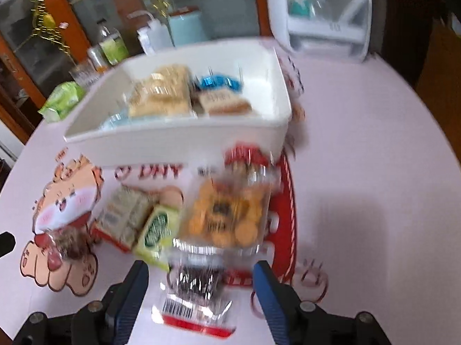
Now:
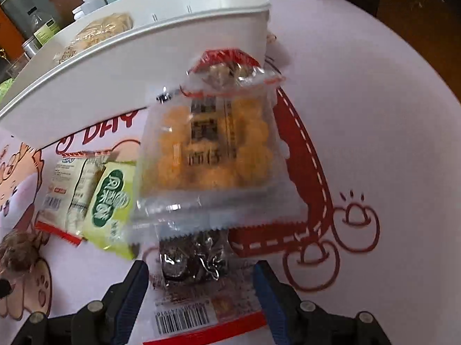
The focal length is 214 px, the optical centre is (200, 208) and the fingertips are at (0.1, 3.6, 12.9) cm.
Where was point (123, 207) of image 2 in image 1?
[164, 238]
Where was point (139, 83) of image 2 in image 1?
[188, 148]
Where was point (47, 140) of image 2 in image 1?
[108, 164]
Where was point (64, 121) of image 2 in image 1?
[126, 158]
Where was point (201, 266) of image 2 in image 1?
[197, 288]
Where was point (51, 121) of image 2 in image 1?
[116, 156]
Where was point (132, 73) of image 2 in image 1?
[184, 144]
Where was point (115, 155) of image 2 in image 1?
[163, 197]
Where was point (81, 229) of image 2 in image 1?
[132, 244]
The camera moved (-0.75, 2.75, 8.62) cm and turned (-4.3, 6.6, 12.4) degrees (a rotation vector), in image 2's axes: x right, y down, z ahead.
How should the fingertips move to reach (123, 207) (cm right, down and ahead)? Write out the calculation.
In image 1: (164, 238)
Lens distortion: too large to triangulate
Depth by eye ≈ 13.7 cm
Right of the camera ≈ -5.2 cm
Down from the camera ≈ -0.1 cm
From the fingertips = (right, down, depth) − fingertips = (-5.2, -0.1, 13.7) − (0.1, 3.6, 12.9) = (-5.3, -3.7, 0.8) cm
Would closing now pinch that exact spot? no
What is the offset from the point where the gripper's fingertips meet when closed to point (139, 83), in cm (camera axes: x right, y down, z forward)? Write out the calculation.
In image 1: (188, 148)
Lens distortion: too large to triangulate
Depth by eye ≈ 15.5 cm
Right of the camera ≈ -5.2 cm
Down from the camera ≈ -10.8 cm
From the fingertips = (right, down, depth) − fingertips = (-5.2, -10.8, 15.5) − (0.1, 3.6, 12.9) = (-5.3, -14.4, 2.6) cm
Would closing now pinch that exact spot? no
